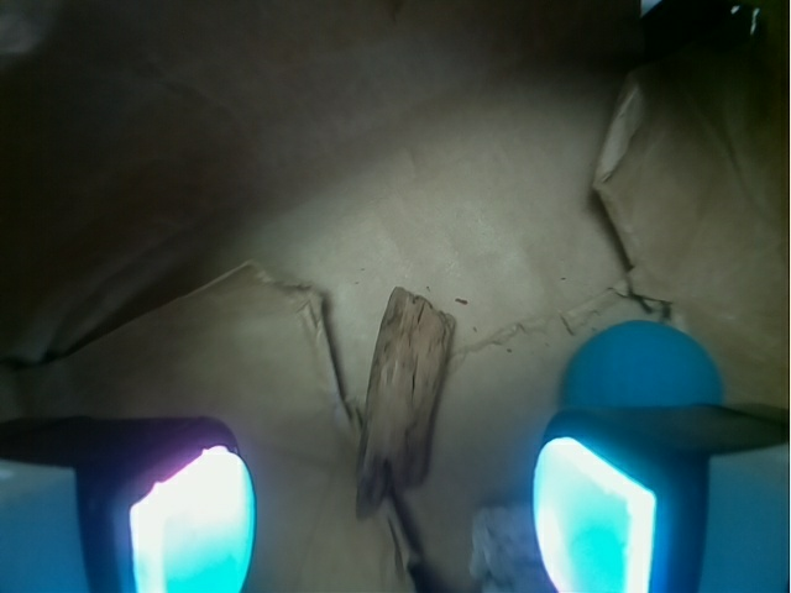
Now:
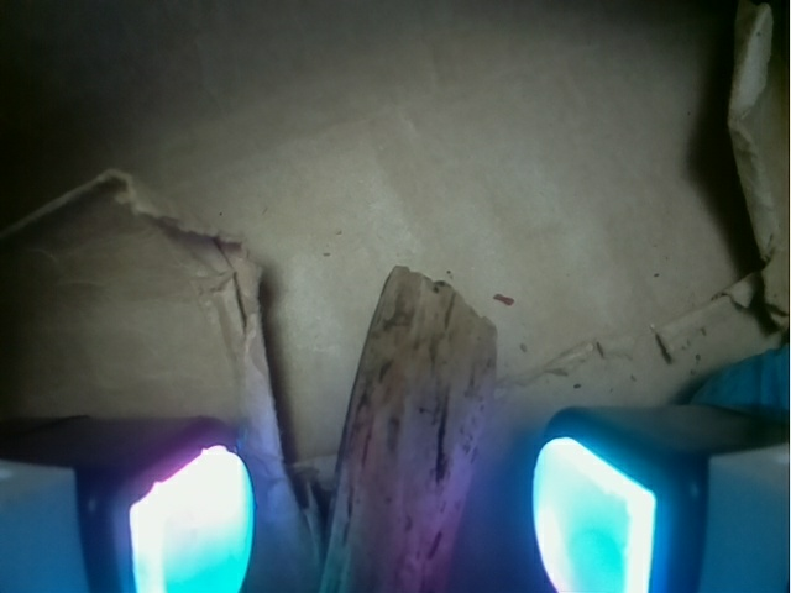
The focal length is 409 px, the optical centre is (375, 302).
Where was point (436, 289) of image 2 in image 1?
[414, 301]
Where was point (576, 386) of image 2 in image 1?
[508, 350]
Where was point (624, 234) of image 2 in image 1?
[540, 254]
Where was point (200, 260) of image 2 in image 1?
[291, 295]
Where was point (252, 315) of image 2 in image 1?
[319, 321]
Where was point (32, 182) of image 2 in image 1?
[195, 257]
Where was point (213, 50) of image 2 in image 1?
[284, 174]
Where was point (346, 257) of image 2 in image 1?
[368, 284]
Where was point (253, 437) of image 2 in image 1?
[324, 385]
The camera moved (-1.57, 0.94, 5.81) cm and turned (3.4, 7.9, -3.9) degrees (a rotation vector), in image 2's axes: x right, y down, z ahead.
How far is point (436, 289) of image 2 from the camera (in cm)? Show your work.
Same point in image 1: (414, 301)
Lens distortion: small
With the camera's turn undone = (414, 301) rotated by (-3.4, -7.9, 3.9) degrees = (357, 326)
Shift in x = 357 - 436 = -79 px
Pixels from centre = 357 - 375 = -18 px
Depth = (focal length * move right - pixels from centre * move ahead) / shift = (409 * (-1.57) - (-18) * 5.81) / (-79) = (-642.13 - (-104.58)) / (-79) = -537.55 / (-79) = 6.8 cm
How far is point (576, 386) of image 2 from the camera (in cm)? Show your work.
Same point in image 1: (508, 350)
Lens distortion: small
With the camera's turn undone = (508, 350) rotated by (-3.4, -7.9, 3.9) degrees = (445, 380)
Shift in x = 445 - 576 = -131 px
Pixels from centre = 445 - 375 = 70 px
Depth = (focal length * move right - pixels from centre * move ahead) / shift = (409 * (-1.57) - 70 * 5.81) / (-131) = (-642.13 - 406.7) / (-131) = -1048.83 / (-131) = 8.0 cm
